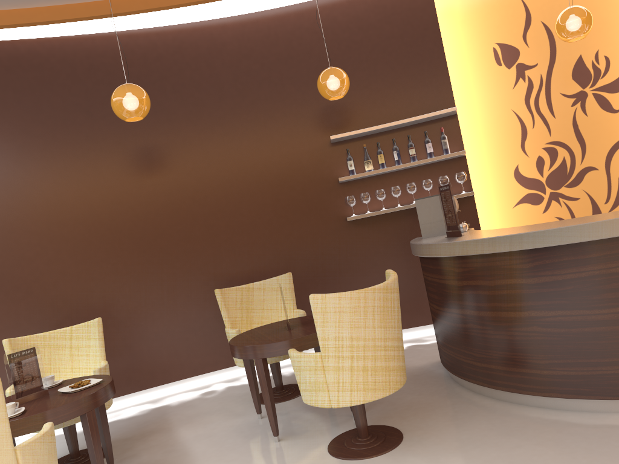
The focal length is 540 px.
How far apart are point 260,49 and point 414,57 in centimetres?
166

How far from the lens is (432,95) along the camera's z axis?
5656 millimetres

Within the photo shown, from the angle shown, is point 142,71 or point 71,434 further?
point 142,71

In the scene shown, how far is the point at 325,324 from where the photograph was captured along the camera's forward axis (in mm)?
2965

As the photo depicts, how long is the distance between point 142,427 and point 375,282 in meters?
2.73

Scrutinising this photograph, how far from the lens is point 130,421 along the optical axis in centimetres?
483

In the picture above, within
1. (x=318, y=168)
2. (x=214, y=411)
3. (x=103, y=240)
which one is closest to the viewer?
(x=214, y=411)

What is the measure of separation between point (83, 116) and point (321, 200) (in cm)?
261

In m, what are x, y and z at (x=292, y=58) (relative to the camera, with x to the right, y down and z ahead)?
(-0.18, -1.89, 5.83)

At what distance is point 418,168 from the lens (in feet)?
18.8

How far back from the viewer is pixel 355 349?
2.98 metres

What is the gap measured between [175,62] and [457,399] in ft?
14.2

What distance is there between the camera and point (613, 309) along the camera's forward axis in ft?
9.71

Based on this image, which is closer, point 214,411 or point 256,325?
point 214,411

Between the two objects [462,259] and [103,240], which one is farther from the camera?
[103,240]

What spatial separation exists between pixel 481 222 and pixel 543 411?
3373mm

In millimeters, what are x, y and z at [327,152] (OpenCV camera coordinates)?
(194, -865, 5831)

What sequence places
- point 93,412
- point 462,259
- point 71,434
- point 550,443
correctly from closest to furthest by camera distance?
point 550,443
point 93,412
point 462,259
point 71,434

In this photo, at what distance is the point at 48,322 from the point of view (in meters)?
5.24

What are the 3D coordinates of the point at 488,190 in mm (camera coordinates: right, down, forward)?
(2095, -493, 6287)

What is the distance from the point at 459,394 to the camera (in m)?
3.82

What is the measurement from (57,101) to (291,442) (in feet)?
13.3

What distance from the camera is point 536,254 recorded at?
3.16 meters
